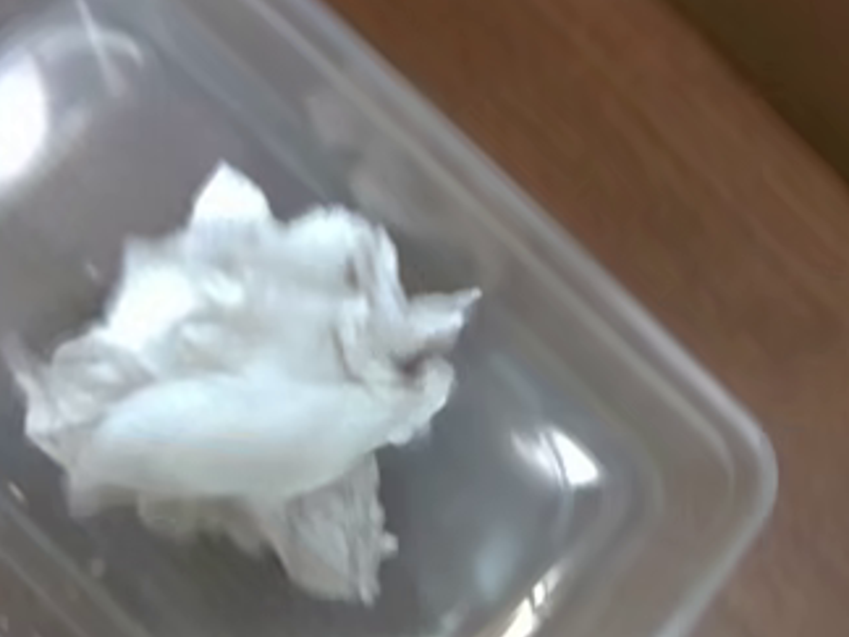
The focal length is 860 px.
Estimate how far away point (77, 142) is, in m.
0.33
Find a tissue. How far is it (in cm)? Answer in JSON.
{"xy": [255, 365], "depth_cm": 29.5}
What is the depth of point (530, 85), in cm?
35.8
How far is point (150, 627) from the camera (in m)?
0.30
